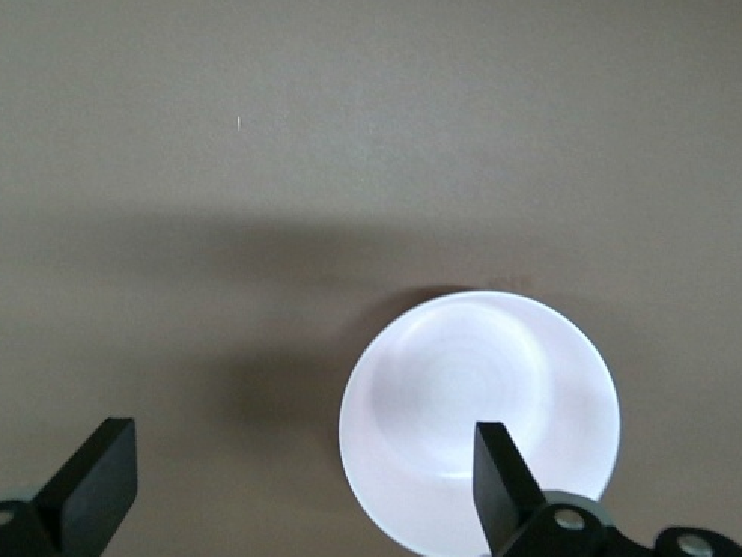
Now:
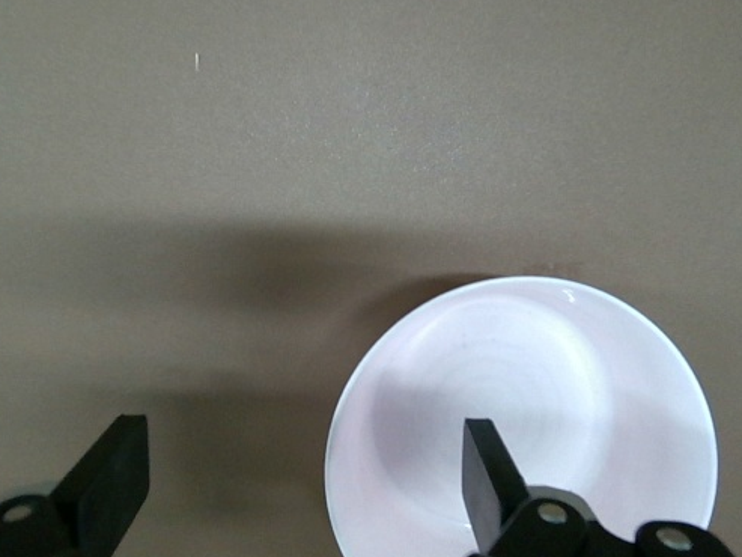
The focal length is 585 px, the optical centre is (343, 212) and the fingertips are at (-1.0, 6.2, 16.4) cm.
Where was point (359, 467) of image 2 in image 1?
[363, 430]
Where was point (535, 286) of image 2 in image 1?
[494, 296]
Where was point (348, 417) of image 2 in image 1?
[354, 392]
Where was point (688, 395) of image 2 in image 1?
[600, 385]
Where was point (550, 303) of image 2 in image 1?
[509, 309]
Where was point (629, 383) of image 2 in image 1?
[564, 373]
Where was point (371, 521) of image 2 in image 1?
[373, 472]
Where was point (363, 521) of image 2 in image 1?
[367, 472]
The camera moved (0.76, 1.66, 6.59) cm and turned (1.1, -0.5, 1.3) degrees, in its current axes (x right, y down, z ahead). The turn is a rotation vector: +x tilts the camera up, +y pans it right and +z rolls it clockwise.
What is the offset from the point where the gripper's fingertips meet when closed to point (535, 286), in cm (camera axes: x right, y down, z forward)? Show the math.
In image 1: (494, 296)
Lens distortion: small
With the camera's turn undone = (494, 296) rotated by (-1.1, 0.5, -1.3) degrees = (502, 304)
Parallax in x = 502 - 535 = -33 px
Pixels from centre = 502 - 343 = 159 px
Depth = (focal length * move right - pixels from centre * move ahead) / parallax = (585 * 0.76 - 159 * 6.59) / (-33) = (444.6 - 1047.81) / (-33) = -603.21 / (-33) = 18.3 cm
Right of the camera = (x - centre x) * depth / focal length = (535 - 343) * 18.3 / 585 = 6.0 cm
Down from the camera = (y - centre y) * depth / focal length = (286 - 212) * 18.3 / 585 = 2.3 cm
From the fingertips = (right, down, depth) - fingertips = (6.0, 2.3, 18.3) - (-1.0, 6.2, 16.4) = (7.0, -3.9, 1.9) cm
Is that point where the fingertips would close? no
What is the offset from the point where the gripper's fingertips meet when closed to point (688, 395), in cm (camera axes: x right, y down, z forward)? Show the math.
In image 1: (600, 385)
Lens distortion: small
With the camera's turn undone = (600, 385) rotated by (-1.1, 0.5, -1.3) degrees = (612, 392)
Parallax in x = 612 - 688 = -76 px
Pixels from centre = 612 - 343 = 269 px
Depth = (focal length * move right - pixels from centre * move ahead) / parallax = (585 * 0.76 - 269 * 6.59) / (-76) = (444.6 - 1772.71) / (-76) = -1328.11 / (-76) = 17.5 cm
Right of the camera ≈ 10.5 cm
Down from the camera ≈ 5.5 cm
From the fingertips = (right, down, depth) - fingertips = (10.5, 5.5, 17.5) - (-1.0, 6.2, 16.4) = (11.5, -0.7, 1.1) cm
Is that point where the fingertips would close? no
